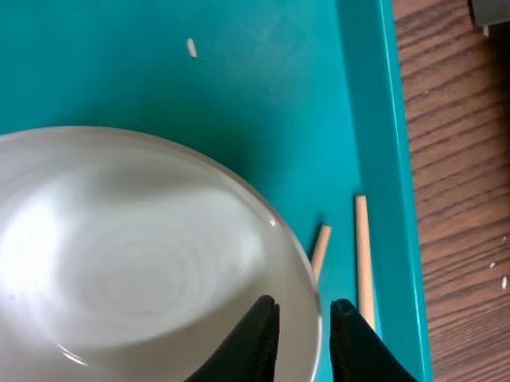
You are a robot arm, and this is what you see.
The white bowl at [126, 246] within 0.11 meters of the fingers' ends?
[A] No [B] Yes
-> B
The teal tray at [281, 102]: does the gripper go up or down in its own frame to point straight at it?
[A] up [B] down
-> A
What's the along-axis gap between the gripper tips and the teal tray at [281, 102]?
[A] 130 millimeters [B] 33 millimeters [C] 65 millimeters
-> C
